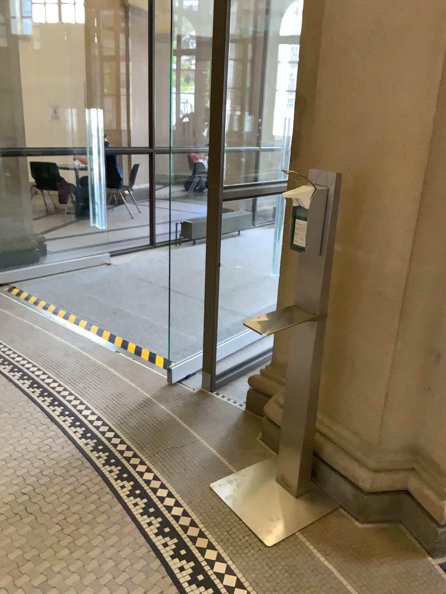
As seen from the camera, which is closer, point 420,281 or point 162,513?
point 420,281

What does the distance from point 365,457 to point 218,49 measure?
6.35 ft

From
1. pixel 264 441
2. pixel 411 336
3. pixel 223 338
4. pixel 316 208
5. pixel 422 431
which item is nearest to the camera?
pixel 316 208

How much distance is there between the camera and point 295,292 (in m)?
1.92

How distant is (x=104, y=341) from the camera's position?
11.4ft

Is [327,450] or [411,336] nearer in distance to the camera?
[411,336]

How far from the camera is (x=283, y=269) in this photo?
6.97 feet

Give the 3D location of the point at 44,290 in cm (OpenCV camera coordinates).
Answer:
(-159, -5, 440)

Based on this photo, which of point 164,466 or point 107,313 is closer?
point 164,466

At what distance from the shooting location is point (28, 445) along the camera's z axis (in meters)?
2.36

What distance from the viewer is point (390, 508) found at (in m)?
2.00

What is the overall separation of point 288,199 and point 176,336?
206 centimetres

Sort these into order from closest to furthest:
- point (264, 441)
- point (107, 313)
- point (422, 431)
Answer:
point (422, 431), point (264, 441), point (107, 313)

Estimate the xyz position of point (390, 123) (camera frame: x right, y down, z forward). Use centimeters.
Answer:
(57, -59, 170)

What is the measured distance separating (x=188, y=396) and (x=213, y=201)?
1.12 metres

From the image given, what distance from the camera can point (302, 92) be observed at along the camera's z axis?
7.20ft

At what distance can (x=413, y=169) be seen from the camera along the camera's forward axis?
1657 mm

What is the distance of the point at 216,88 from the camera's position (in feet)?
7.77

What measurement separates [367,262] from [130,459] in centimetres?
138

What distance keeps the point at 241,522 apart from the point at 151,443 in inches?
25.5

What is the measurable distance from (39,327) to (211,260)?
169cm

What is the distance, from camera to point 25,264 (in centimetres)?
490

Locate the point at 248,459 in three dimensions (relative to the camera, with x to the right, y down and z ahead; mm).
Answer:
(115, 767, 2324)
